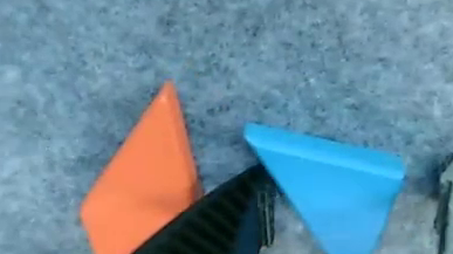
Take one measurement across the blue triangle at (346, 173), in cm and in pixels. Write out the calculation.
Real size ≈ 2.2 cm
Edges: (296, 211), (378, 151)
Size in pixels = √((378 − 296)² + (211 − 151)²) = 102 px
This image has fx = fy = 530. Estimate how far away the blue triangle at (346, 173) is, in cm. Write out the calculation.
Depth = focal length × real size / size in pixels = 530 × 2.2 / 102 = 11.4 cm
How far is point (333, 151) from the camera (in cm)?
10.8
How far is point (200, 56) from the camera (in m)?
0.11
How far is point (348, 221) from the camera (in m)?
0.11
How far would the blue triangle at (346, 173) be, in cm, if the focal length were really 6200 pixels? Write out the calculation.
Depth = focal length × real size / size in pixels = 6200 × 2.2 / 102 = 133.7 cm
